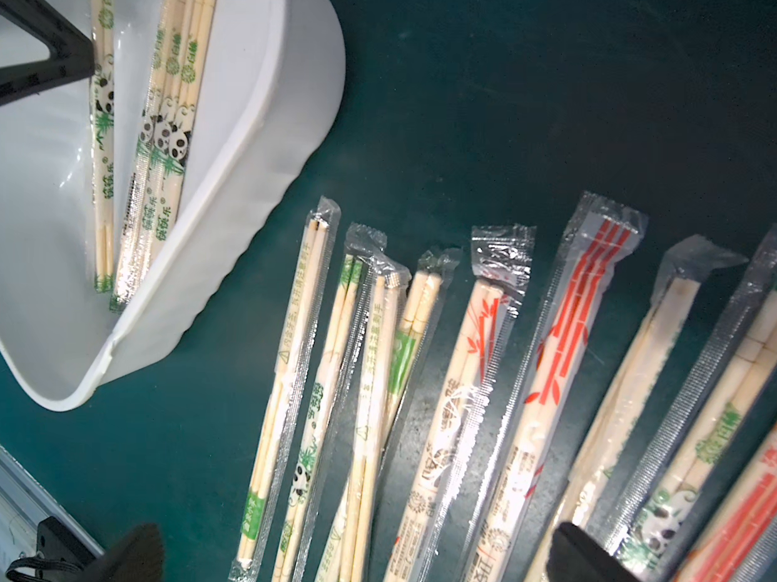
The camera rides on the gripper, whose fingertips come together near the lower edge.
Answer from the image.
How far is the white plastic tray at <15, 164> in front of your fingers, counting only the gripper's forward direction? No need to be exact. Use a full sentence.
The gripper's remaining advance to be level with the white plastic tray at <15, 164> is 20 cm.
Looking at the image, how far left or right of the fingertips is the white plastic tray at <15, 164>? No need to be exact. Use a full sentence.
The side-to-side move that centers the gripper on the white plastic tray at <15, 164> is 20 cm to the left.
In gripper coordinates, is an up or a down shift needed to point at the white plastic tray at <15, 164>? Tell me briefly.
Move up.
